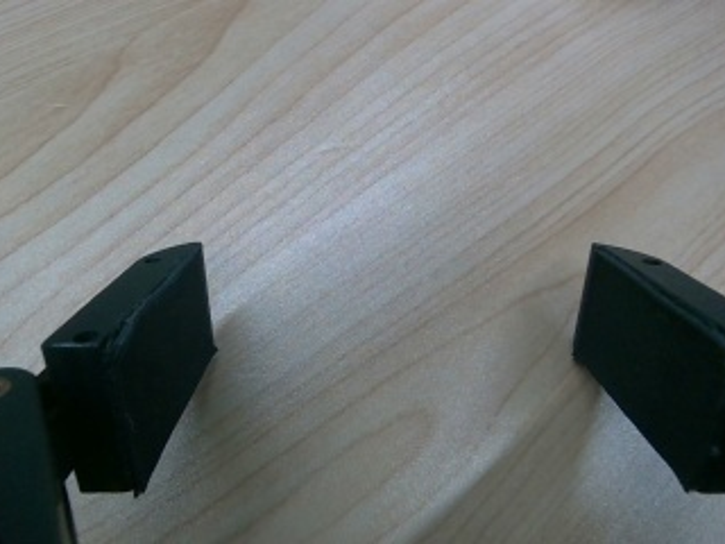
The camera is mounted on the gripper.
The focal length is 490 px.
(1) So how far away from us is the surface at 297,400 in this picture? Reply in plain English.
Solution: About 9.7 centimeters from the camera.
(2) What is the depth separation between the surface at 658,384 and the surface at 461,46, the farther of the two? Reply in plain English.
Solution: Depth difference is 7.0 centimeters.
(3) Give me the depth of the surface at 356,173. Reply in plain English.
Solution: Approximately 12.1 centimeters.
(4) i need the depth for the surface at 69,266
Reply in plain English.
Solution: Maybe 10.9 centimeters.
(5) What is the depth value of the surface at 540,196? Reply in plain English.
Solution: Looks like 11.9 centimeters.
